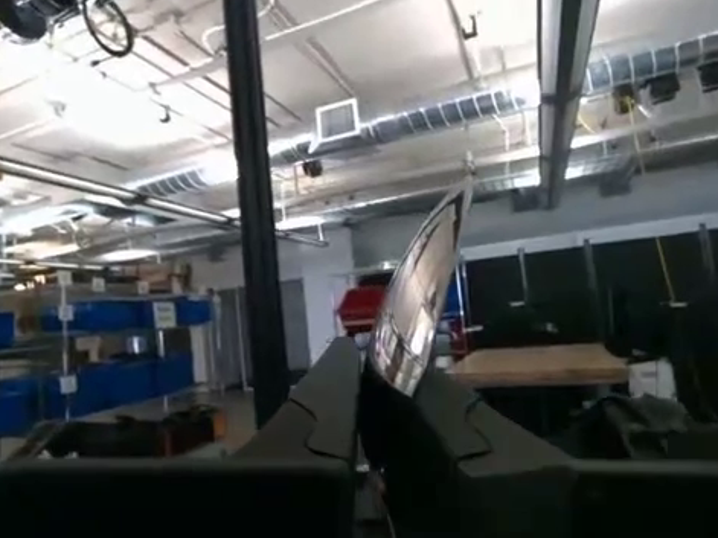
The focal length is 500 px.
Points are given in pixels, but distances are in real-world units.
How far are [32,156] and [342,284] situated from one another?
2.946m

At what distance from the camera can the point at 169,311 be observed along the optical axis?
407.2 cm

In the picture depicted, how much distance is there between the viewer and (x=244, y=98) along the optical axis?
23.98 inches

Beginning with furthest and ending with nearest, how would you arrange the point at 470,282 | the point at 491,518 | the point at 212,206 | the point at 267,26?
the point at 212,206 → the point at 470,282 → the point at 267,26 → the point at 491,518

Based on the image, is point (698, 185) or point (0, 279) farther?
point (698, 185)

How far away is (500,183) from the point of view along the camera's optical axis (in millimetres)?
4701

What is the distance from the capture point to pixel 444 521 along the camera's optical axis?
6.2cm

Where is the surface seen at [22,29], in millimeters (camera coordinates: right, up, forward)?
(-1667, 1187, 2291)

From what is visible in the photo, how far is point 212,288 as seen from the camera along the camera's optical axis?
4.834 meters

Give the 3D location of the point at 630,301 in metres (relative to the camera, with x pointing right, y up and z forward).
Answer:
(2.021, -0.241, 3.862)

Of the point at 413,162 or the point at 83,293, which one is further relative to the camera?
the point at 413,162

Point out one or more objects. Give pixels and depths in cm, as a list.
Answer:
- spoon (418,301): 8.2 cm

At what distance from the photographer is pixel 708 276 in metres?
3.807

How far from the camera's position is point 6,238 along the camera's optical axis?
4208mm

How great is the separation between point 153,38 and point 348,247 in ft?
9.201

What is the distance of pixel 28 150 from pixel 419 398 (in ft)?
14.678

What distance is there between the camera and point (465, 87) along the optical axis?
138.03 inches

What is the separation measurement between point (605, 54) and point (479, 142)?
1211 millimetres
